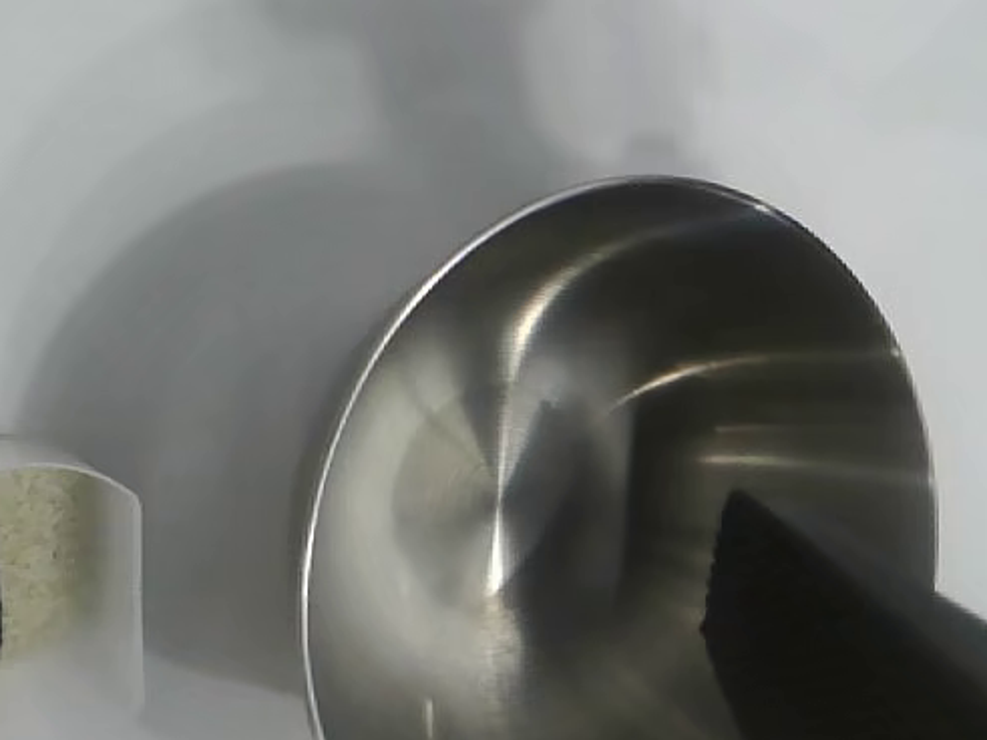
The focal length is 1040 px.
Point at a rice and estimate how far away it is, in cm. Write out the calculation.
Position in the image: (41, 521)
Opposite edges: (27, 469), (61, 638)
Size in pixels = √((61 − 27)² + (638 − 469)²) = 172 px
True size ≈ 5.2 cm
Distance from the camera = focal length × true size ÷ size in pixels = 1040 × 5.2 ÷ 172 = 31.4 cm
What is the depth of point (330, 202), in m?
0.352
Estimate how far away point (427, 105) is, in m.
0.365
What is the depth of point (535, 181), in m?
0.381
